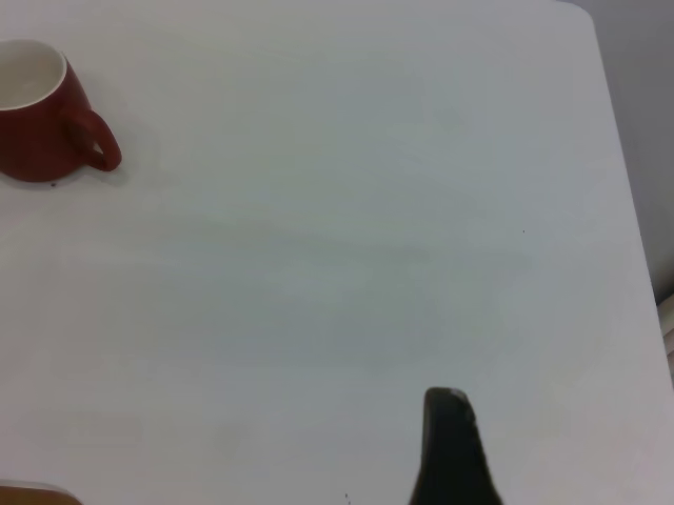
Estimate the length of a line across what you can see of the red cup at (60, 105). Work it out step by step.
Physical size: about 10.1 cm
Edges: (60, 53), (60, 177)
Apparent size = 177 - 53 = 124 px
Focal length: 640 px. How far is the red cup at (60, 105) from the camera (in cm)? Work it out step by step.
Depth = focal length * physical size / apparent size = 640 * 10.1 / 124 = 52.1 cm
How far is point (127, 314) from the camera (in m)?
0.496
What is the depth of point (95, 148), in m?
0.533
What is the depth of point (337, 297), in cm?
51.7
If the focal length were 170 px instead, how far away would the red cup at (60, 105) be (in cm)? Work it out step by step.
Depth = focal length * physical size / apparent size = 170 * 10.1 / 124 = 13.8 cm
